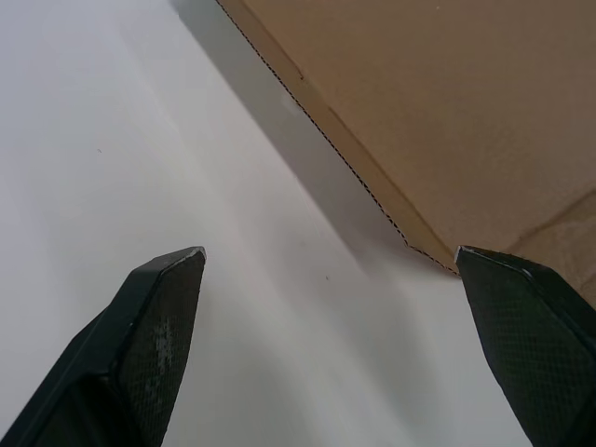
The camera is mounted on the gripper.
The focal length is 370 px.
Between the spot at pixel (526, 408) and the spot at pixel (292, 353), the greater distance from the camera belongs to the spot at pixel (292, 353).
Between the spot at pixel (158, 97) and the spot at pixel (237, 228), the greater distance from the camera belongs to the spot at pixel (158, 97).
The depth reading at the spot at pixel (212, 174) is 0.17 m.
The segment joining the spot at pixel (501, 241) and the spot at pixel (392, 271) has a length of 0.05 m.
